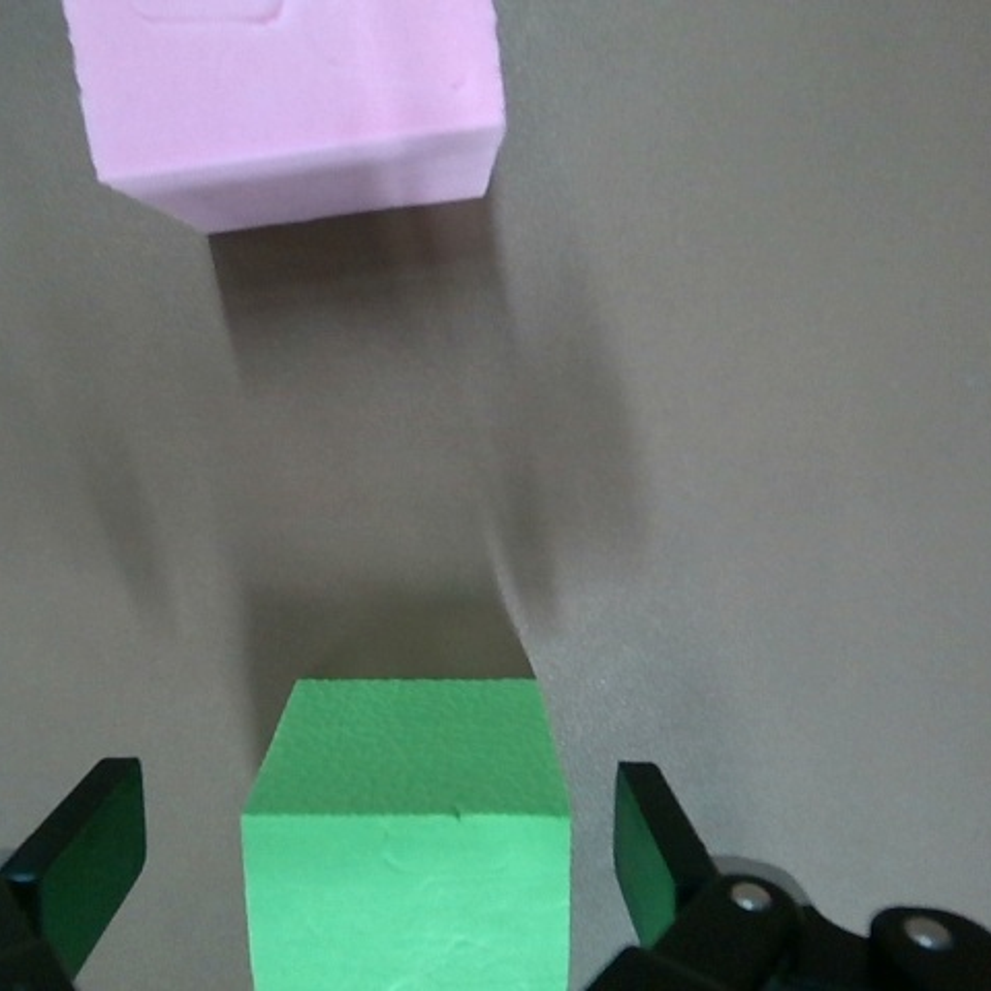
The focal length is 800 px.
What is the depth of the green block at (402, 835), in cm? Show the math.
Real span ≈ 5.9 cm
Edge pixels: (242, 835), (568, 835)
Span in the image = 568 − 242 = 326 px
Distance from the camera = focal length × real span ÷ span in the image = 800 × 5.9 ÷ 326 = 14.5 cm
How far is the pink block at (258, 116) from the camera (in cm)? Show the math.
Real span ≈ 6.2 cm
Edge pixels: (85, 116), (502, 116)
Span in the image = 502 − 85 = 417 px
Distance from the camera = focal length × real span ÷ span in the image = 800 × 6.2 ÷ 417 = 11.9 cm
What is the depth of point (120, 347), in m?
0.185
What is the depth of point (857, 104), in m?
0.171
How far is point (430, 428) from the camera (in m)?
0.187
